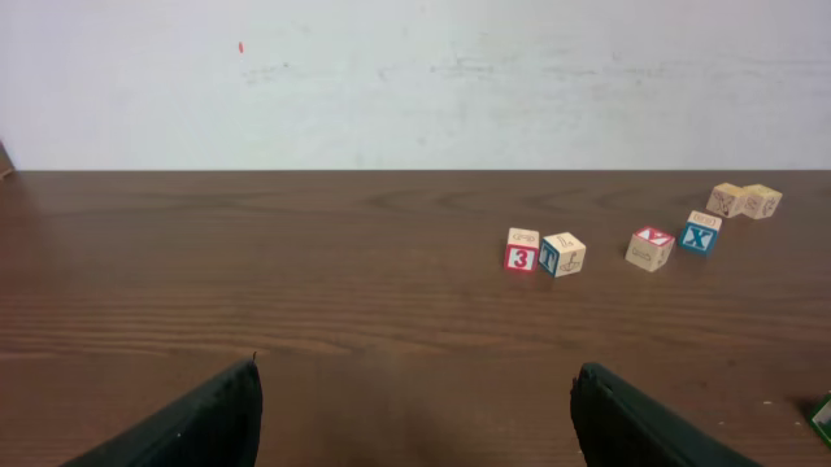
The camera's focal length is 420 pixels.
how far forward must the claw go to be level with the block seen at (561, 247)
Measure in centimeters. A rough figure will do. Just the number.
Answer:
28
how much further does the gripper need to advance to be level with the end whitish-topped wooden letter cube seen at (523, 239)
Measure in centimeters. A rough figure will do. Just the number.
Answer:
29
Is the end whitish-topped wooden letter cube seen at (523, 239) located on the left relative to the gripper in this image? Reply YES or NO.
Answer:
NO.
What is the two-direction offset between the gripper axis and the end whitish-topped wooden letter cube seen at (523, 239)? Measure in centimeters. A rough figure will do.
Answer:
right 10, down 11
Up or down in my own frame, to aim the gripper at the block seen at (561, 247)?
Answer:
down
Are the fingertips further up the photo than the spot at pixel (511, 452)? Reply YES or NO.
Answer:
YES.
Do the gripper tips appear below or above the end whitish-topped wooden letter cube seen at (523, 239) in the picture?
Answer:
Below.
